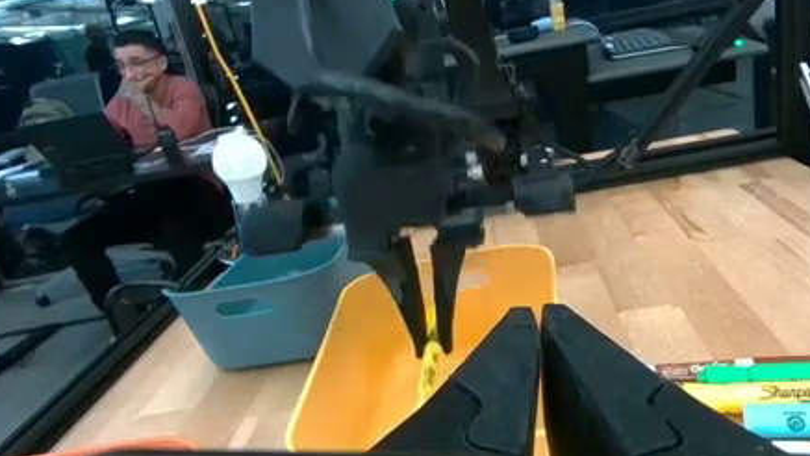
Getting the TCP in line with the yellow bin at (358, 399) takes 9.0 centimetres to the left and 17.1 centimetres down.
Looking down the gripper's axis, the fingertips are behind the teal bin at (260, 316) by 31.4 centimetres.
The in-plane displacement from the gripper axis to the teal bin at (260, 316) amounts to 18.5 centimetres to the left and 16.6 centimetres down.
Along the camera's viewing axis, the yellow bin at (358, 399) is 37.2 centimetres out.
